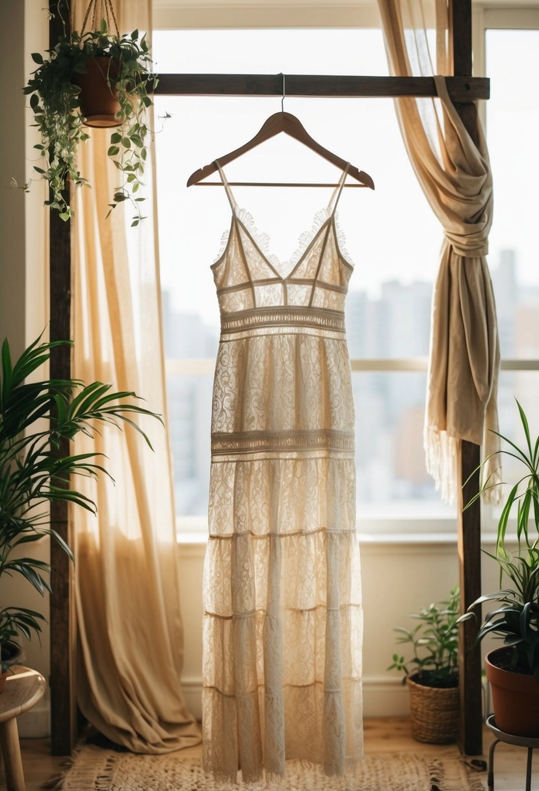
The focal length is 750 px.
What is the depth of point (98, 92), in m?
2.096
